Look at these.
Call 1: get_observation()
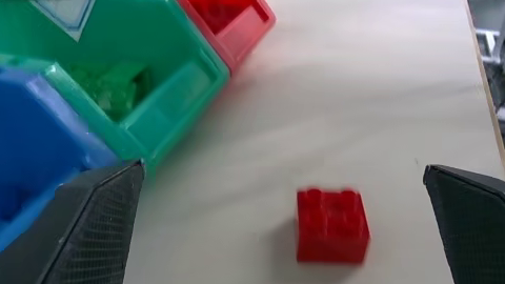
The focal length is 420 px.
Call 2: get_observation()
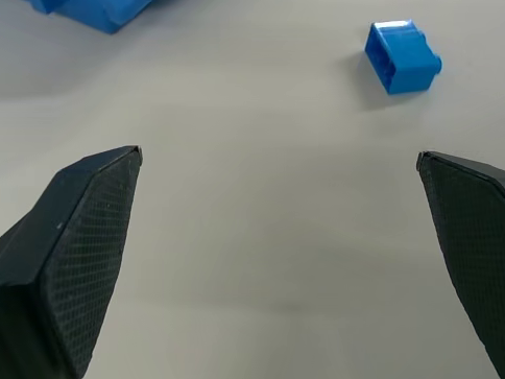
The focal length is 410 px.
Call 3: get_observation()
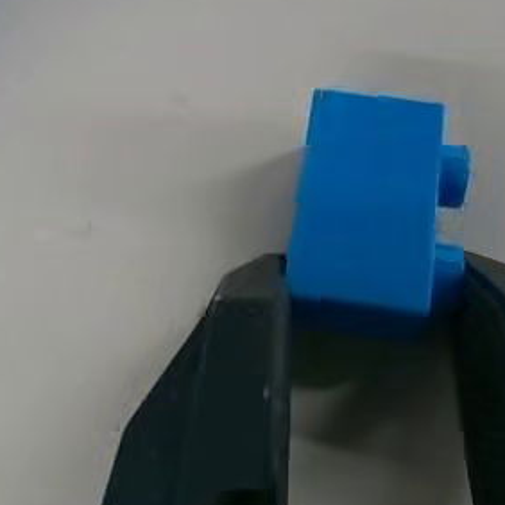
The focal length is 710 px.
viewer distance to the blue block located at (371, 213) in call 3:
9.0 cm.
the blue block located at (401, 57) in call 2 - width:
2.5 cm.
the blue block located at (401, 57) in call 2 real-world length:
3.6 cm.
